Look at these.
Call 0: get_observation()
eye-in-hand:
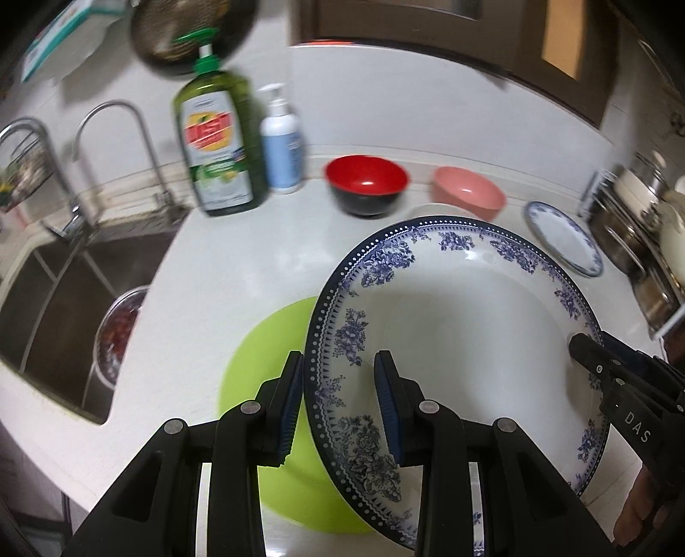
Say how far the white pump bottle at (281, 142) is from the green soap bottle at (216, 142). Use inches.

3.6 inches

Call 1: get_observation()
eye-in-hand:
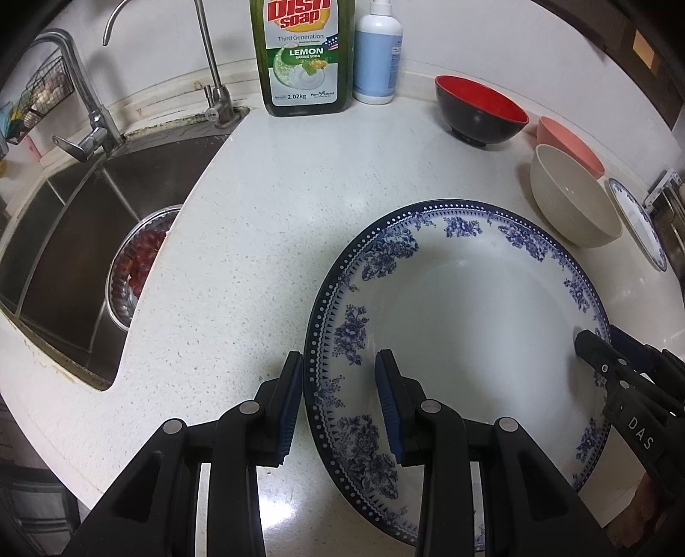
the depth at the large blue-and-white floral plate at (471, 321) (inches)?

5.5 inches

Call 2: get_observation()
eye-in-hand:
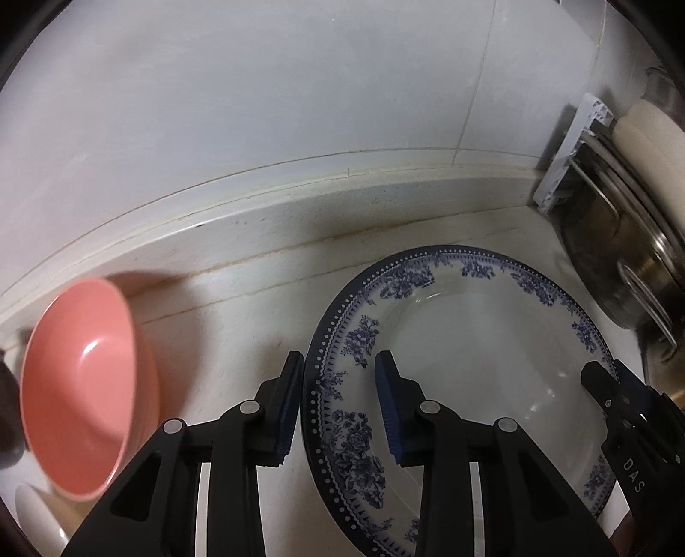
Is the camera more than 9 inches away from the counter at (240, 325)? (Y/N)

N

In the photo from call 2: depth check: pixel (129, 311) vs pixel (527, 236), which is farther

Pixel (527, 236)

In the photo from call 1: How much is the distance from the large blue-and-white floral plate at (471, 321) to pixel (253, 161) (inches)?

8.9 inches

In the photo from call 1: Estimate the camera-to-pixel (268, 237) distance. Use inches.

7.0 inches

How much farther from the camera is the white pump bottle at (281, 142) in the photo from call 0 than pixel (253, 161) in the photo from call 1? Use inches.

4.0 inches

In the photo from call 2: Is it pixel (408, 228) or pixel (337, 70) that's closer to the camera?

Pixel (337, 70)

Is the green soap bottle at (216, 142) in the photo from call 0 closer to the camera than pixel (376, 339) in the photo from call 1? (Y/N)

N

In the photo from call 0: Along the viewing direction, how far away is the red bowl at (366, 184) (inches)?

14.7 inches

